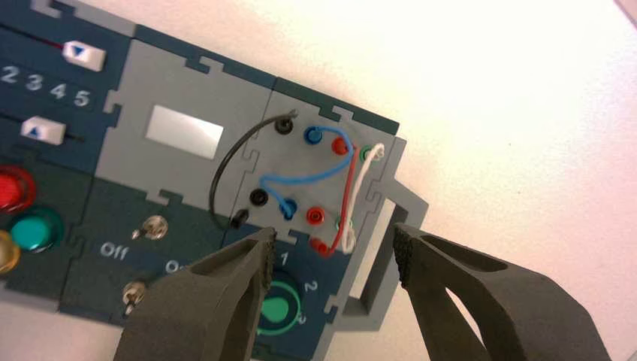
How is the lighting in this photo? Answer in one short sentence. The scene is brightly lit, with a pale, washed-out background.
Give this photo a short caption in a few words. Gripper above a panel with colored wires
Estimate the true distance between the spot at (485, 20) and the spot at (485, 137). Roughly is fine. about 0.12 metres
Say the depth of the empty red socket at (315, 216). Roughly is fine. about 0.25 metres
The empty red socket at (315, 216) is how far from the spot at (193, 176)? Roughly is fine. about 0.10 metres
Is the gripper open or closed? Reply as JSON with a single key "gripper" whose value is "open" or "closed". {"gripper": "open"}
